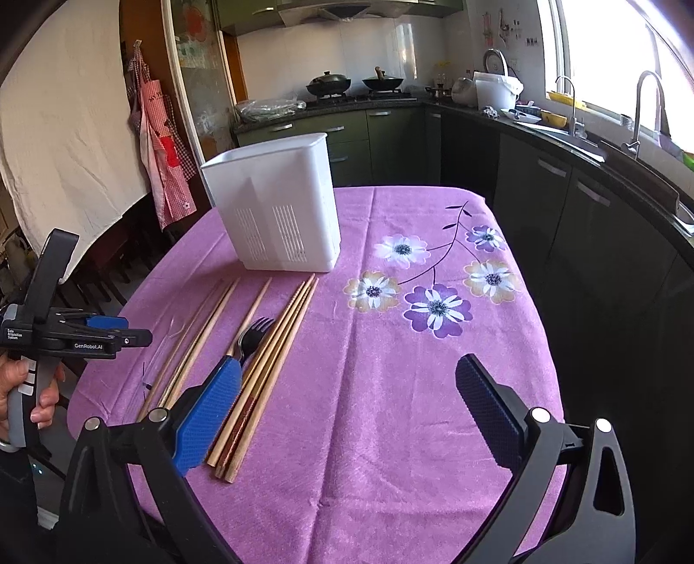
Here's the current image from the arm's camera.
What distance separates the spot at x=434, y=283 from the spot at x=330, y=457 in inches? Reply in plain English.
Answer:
About 8.3 inches.
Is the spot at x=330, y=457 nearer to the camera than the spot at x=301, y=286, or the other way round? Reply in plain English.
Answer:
The nearer one is the spot at x=330, y=457.
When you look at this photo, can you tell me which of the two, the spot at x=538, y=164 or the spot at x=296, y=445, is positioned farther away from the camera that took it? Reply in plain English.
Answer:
I'd go with the spot at x=538, y=164.
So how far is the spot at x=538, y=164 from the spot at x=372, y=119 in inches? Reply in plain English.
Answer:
47.6 inches
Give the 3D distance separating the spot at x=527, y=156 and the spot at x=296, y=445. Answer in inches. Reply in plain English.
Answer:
roughly 39.8 inches
